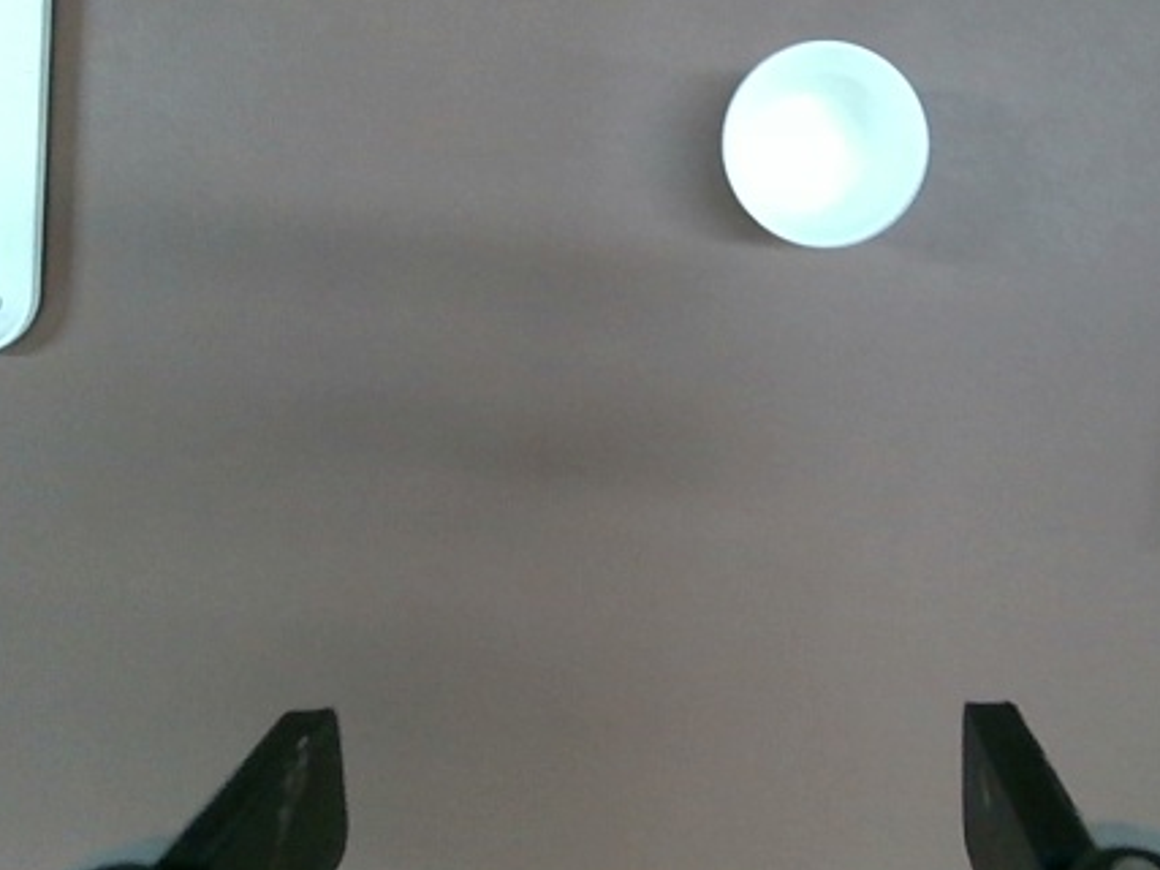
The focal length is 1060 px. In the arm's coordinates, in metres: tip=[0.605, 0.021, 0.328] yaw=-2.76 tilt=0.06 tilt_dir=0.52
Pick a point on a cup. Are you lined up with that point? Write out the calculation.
Cup: pixel (824, 142)
Spot straight below the gripper: (732, 378)
Gap right in the picture ≈ 0.042 m
Gap up in the picture ≈ 0.106 m
Picture right, in the arm's axes = (cos(yaw), sin(yaw)) = (cos(-2.76), sin(-2.76)) = (-0.928, -0.372)
Picture up, in the arm's axes = (-sin(yaw), cos(yaw)) = (0.372, -0.928)
Move = gap right · picture right + gap up · picture up = 0.042 · (-0.928, -0.372) + 0.106 · (0.372, -0.928) = (0.000, -0.114) m
Target = tip + move = (0.605, 0.021) + (0.000, -0.114) = (0.605, -0.093) m
Length of the move = √(0.000² + (-0.114)²) = 0.114 m
Lined up (within 0.02 m)? 0.114 ≥ 0.02, so no
